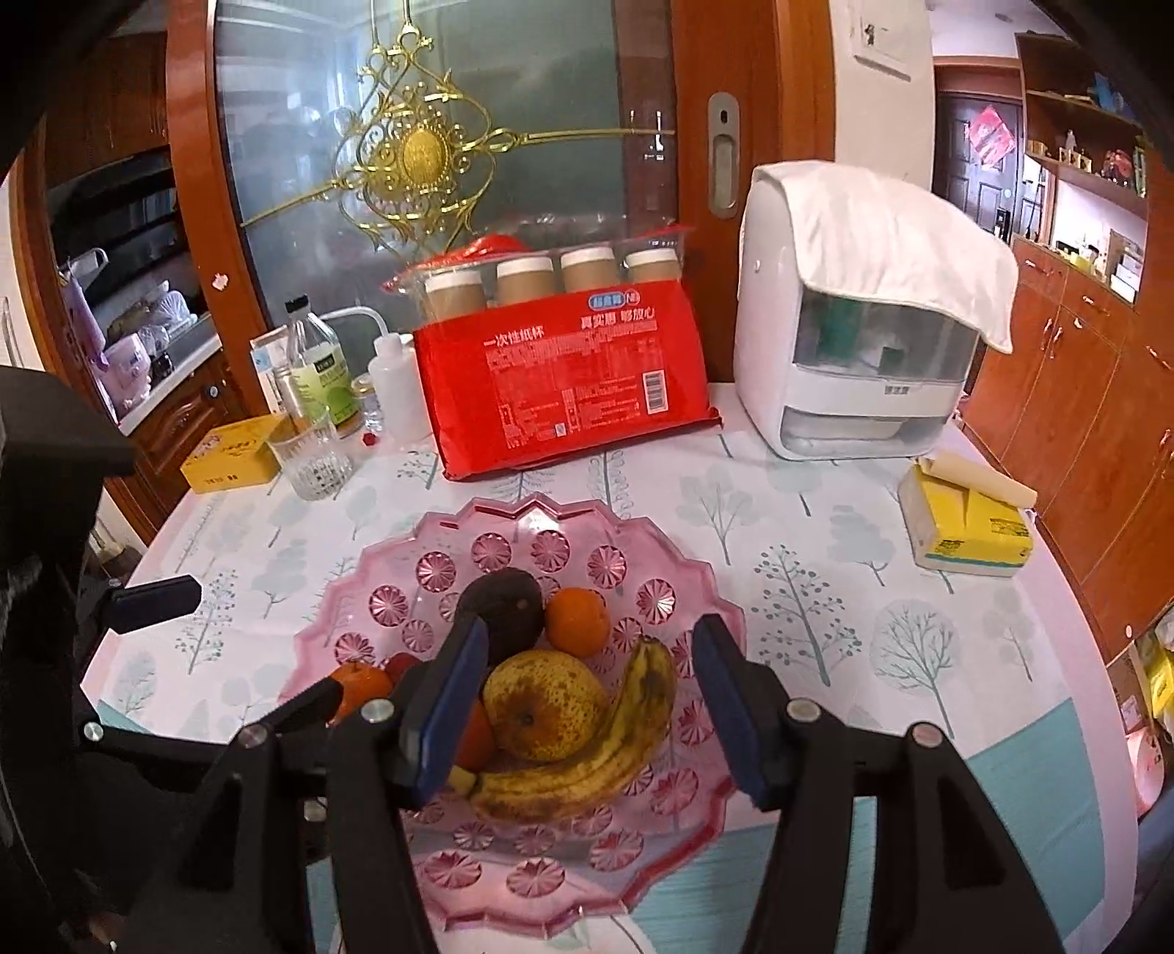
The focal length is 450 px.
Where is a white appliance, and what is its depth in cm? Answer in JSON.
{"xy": [870, 289], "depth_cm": 27.0}
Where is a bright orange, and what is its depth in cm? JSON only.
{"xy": [577, 621], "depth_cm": 26.2}
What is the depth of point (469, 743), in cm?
20.6
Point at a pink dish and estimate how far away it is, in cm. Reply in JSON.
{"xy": [532, 879], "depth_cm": 15.7}
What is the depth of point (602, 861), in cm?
16.4
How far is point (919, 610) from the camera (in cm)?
29.1
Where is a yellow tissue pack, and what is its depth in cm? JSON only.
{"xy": [234, 455], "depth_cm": 44.8}
